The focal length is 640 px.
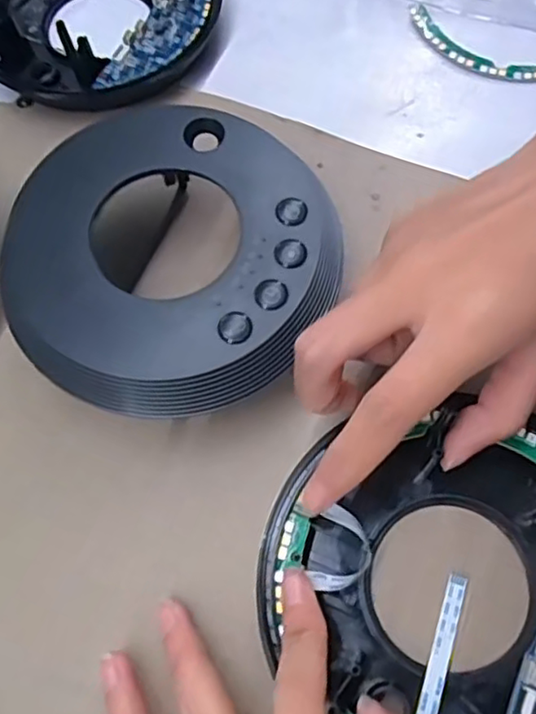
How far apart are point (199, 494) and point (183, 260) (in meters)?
0.10

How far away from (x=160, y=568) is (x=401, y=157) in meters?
0.21

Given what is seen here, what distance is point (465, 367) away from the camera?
189mm

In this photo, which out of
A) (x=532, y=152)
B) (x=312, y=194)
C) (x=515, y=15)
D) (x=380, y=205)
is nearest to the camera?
(x=532, y=152)

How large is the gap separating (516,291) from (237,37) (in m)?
0.23

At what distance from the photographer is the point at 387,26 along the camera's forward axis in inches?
13.06

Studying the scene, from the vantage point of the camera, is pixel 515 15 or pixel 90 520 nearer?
pixel 90 520

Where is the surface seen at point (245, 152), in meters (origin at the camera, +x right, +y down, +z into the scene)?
(-0.009, -0.081, 0.253)

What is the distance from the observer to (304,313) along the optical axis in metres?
0.23

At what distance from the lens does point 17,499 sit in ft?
0.85

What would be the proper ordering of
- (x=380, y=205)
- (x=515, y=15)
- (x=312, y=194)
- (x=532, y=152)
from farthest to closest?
(x=515, y=15), (x=380, y=205), (x=312, y=194), (x=532, y=152)

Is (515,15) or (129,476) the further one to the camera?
(515,15)

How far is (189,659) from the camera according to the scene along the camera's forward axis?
0.710 ft

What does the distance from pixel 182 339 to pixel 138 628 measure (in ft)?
0.34

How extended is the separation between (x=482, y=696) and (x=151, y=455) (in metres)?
0.14

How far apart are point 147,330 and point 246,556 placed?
0.09 meters

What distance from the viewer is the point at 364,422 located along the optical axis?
19.7 centimetres

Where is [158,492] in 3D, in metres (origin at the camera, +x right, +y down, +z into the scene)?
(-0.042, 0.052, 0.252)

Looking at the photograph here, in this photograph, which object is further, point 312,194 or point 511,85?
point 511,85

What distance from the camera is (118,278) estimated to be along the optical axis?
28.4 cm

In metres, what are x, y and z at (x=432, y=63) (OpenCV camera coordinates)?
(0.084, -0.151, 0.322)

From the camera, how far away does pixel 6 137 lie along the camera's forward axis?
0.32 metres

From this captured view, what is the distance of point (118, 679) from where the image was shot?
0.22 meters
